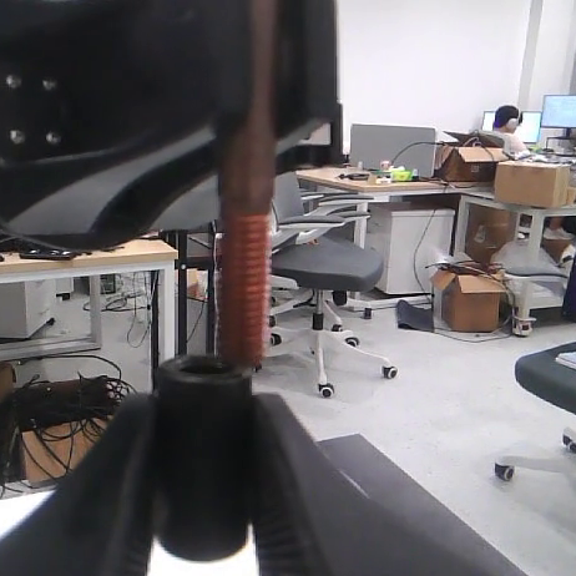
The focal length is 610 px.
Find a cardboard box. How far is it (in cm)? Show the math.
Pixel: (469, 296)
Edges: (466, 330), (470, 274)
Size in pixels = sqrt((470 - 466)^2 + (330 - 274)^2) = 56 px
Real size ≈ 27.6 cm
Depth = focal length * real size / size in pixels = 610 * 27.6 / 56 = 300.6 cm
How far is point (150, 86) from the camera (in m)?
0.102
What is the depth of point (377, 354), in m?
2.664
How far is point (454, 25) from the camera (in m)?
4.492
